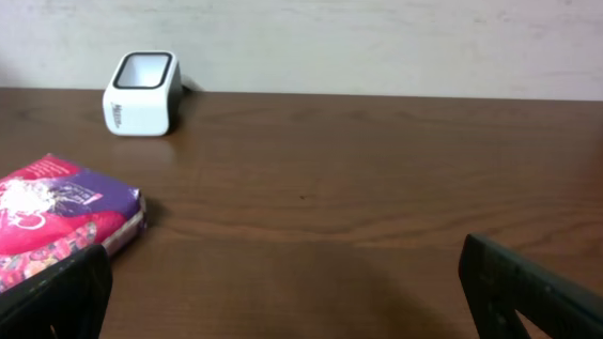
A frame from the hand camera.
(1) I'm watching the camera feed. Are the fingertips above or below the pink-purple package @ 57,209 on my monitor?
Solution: In the image, the fingertips are below the pink-purple package @ 57,209.
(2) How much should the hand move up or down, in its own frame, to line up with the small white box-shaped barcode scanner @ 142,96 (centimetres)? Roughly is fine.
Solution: The gripper should go 6 cm down.
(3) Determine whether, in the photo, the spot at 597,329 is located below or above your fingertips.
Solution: In the photo, the spot at 597,329 is below the fingertips.
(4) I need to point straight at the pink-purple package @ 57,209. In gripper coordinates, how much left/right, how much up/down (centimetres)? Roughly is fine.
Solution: The gripper should go 17 cm to the left and 9 cm down.
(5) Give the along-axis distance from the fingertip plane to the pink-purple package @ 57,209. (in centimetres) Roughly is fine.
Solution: 15 cm more.
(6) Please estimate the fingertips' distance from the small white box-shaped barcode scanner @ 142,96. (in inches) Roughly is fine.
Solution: 16 in from the fingertips.
